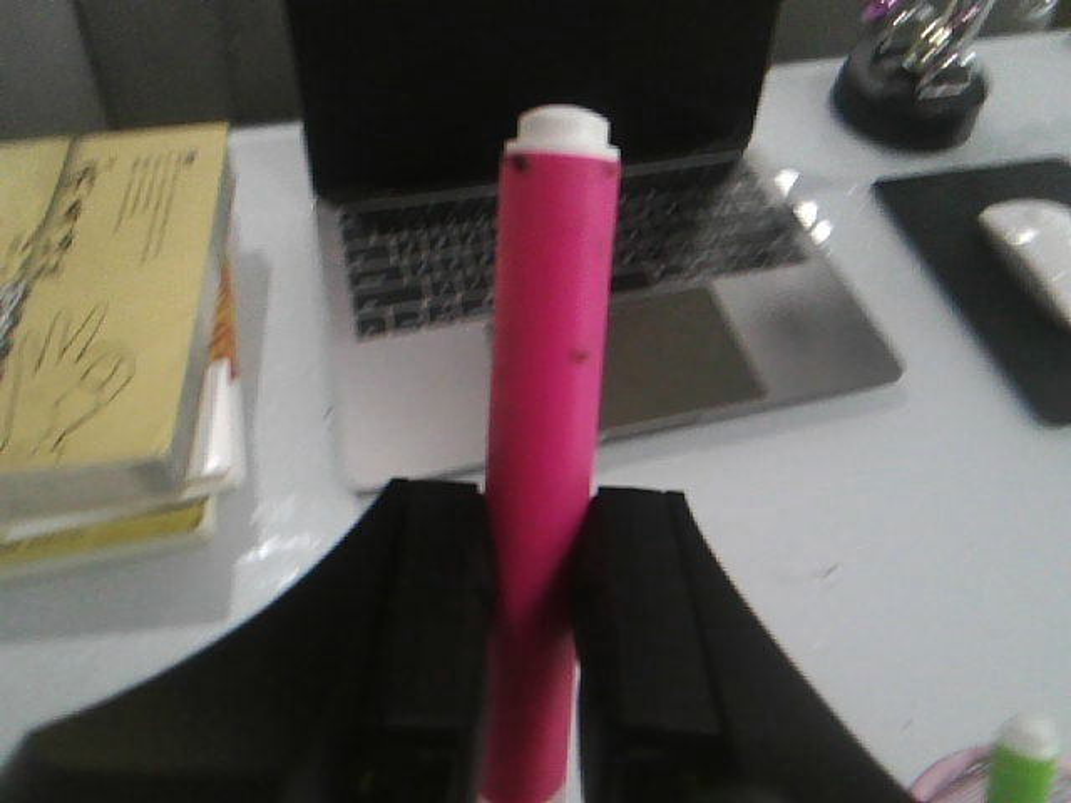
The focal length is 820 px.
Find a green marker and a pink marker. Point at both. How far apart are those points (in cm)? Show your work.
Green marker: at (1024, 760), depth ≈ 24.4 cm
Pink marker: at (559, 176), depth ≈ 9.4 cm
Gap in the image plane ≈ 19.8 cm
Depth gap = 24.4 − 9.4 = 15.0 cm
Total distance = √(gap in the image plane² + depth gap²) = √(19.8² + 15.0²) = 24.8 cm
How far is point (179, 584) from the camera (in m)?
0.363
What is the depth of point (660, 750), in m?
0.071
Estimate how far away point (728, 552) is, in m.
0.386
